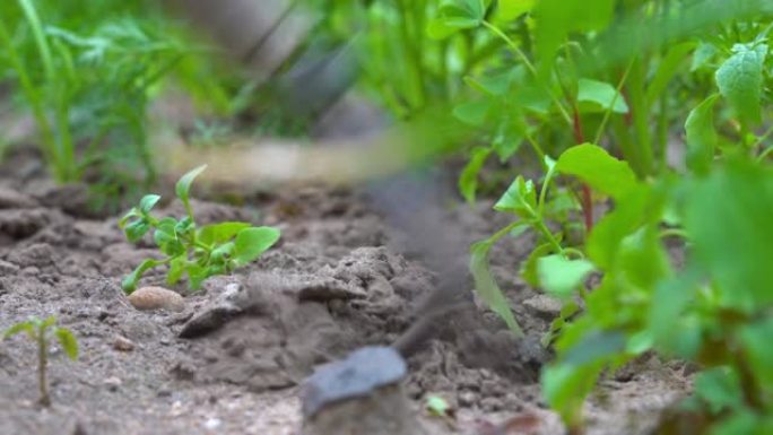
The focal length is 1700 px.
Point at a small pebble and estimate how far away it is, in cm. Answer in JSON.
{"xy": [156, 299], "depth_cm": 79.2}
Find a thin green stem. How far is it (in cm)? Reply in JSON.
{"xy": [529, 68], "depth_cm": 80.5}
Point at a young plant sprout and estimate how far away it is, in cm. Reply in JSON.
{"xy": [193, 241], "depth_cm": 78.1}
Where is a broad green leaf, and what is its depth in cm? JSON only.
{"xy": [491, 286], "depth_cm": 75.3}
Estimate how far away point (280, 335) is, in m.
0.726
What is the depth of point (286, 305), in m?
0.729
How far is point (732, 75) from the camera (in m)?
0.745
